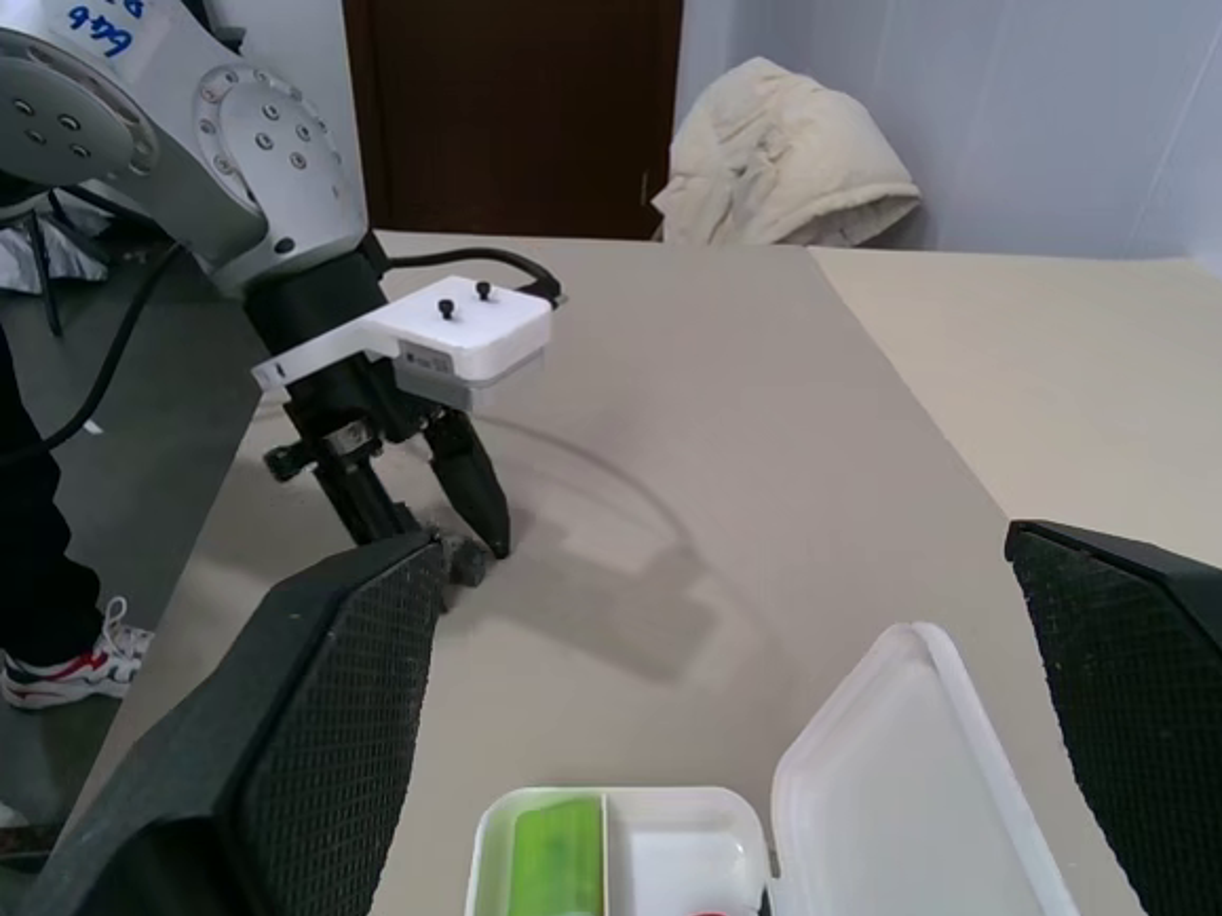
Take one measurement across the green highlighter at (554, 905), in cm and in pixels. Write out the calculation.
True span ≈ 2.6 cm
Opposite edges: (509, 905), (602, 905)
Apparent span = 602 - 509 = 93 px
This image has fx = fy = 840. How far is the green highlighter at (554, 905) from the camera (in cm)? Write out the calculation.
Depth = focal length · true span / apparent span = 840 · 2.6 / 93 = 23.5 cm
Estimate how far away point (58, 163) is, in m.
0.24
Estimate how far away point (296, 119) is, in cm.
27.0
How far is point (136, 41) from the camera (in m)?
0.23
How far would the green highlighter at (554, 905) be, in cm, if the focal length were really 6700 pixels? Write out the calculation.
Depth = focal length · true span / apparent span = 6700 · 2.6 / 93 = 187.3 cm
